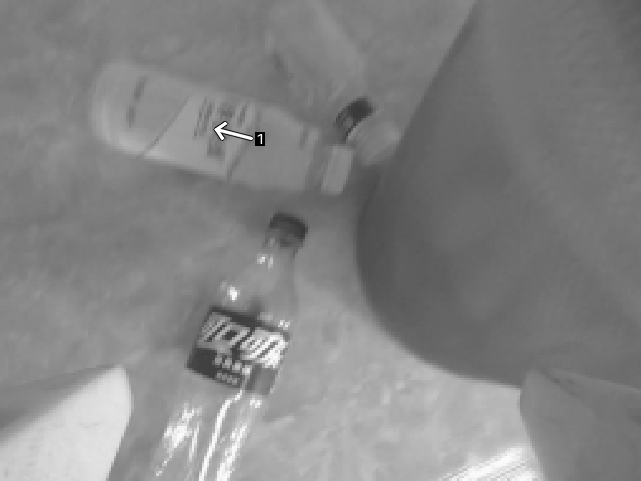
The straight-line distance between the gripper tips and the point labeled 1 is 23.4 centimeters.
